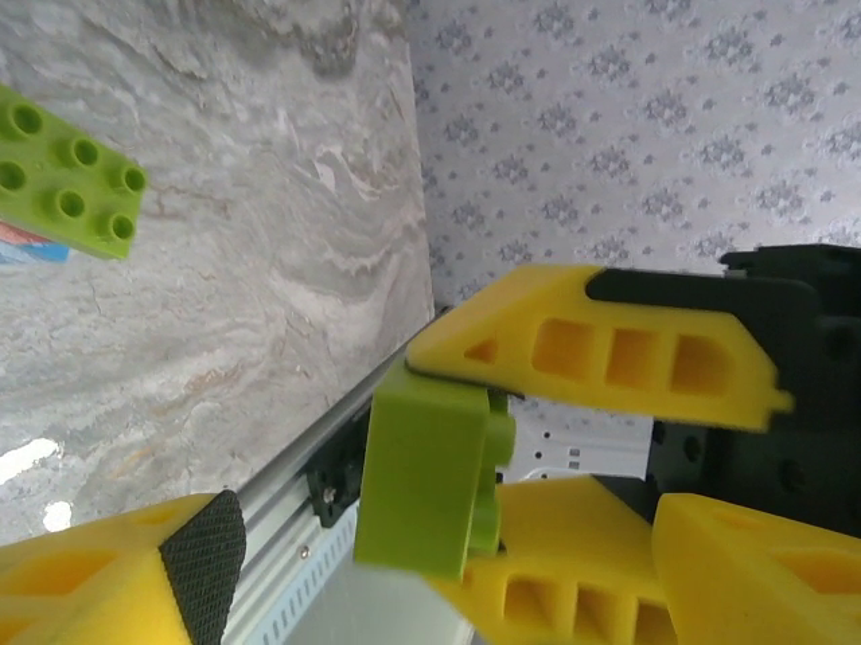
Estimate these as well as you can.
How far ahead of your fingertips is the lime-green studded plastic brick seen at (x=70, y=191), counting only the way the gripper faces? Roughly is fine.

Approximately 77 mm.

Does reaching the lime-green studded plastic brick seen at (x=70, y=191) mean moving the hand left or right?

Left.

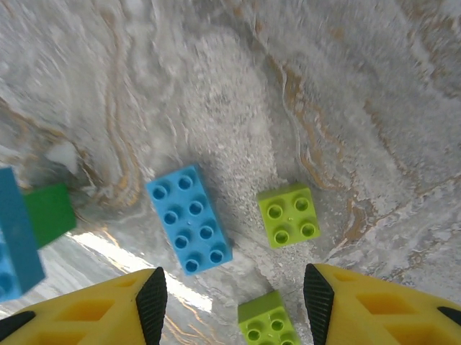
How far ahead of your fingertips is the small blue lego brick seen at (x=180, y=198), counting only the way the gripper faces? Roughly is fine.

Approximately 75 mm.

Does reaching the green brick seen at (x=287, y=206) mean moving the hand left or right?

Right.

